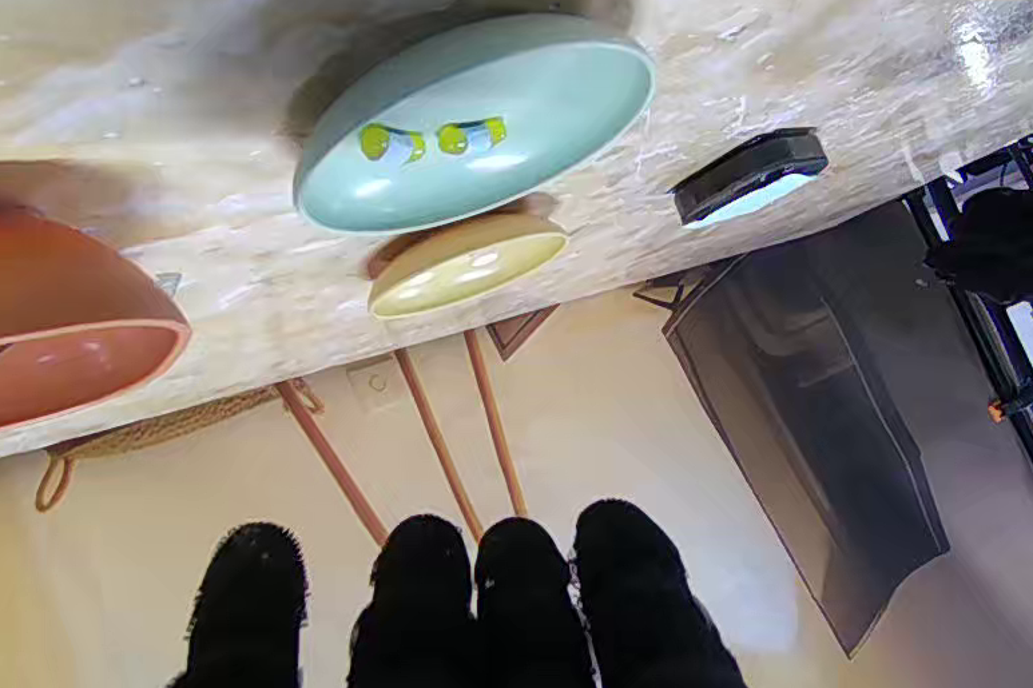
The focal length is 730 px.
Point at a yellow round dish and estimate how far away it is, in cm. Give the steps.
Position in the image: (456, 253)
Endpoints: (372, 291), (561, 228)
Apparent size = sqrt((561 - 372)**2 + (291 - 228)**2) = 199 px
Actual size ~ 8.8 cm
Distance = focal length * actual size / apparent size = 730 * 8.8 / 199 = 32.3 cm
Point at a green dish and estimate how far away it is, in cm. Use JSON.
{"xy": [580, 72], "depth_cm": 19.7}
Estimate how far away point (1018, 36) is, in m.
0.37
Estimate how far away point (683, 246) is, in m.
0.67
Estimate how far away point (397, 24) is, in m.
0.16
